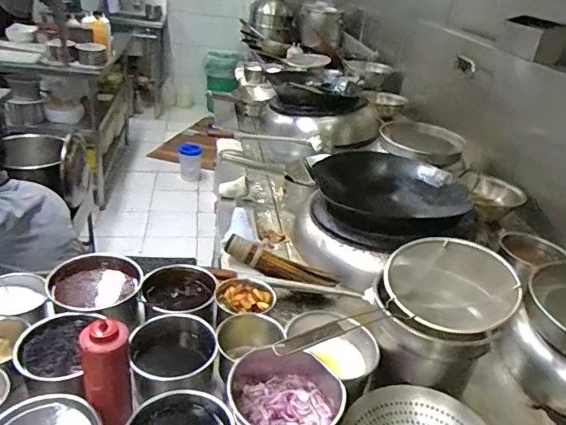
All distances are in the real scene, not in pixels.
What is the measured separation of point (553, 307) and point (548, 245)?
26.4 cm

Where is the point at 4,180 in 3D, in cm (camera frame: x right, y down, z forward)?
(-80.2, -9.3, 139.4)

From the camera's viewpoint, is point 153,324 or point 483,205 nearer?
point 153,324

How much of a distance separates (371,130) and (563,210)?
0.854 m

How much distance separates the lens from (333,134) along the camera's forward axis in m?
2.129

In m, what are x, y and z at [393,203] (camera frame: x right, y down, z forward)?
(0.333, -0.027, 1.459)

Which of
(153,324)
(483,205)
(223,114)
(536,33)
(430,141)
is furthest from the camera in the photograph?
(223,114)

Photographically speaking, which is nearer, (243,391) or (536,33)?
(243,391)

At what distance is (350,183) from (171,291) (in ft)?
2.221

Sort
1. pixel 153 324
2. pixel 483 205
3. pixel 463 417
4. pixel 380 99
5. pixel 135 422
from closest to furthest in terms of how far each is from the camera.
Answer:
1. pixel 135 422
2. pixel 463 417
3. pixel 153 324
4. pixel 483 205
5. pixel 380 99

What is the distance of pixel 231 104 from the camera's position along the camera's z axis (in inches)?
94.34

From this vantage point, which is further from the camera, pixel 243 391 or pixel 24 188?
pixel 24 188

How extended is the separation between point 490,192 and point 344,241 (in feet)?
2.315

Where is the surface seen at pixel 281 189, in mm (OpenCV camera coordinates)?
(-6, -81, 1672)

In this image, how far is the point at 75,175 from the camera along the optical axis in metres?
2.025

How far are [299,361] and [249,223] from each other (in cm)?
52.0

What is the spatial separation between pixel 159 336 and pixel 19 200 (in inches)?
30.95

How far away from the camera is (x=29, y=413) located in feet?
2.320

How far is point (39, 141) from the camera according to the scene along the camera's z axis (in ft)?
7.564

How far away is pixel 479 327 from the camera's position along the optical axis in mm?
848

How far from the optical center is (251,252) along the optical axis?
1.167 meters

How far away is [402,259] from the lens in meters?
0.998

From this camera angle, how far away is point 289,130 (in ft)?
7.230
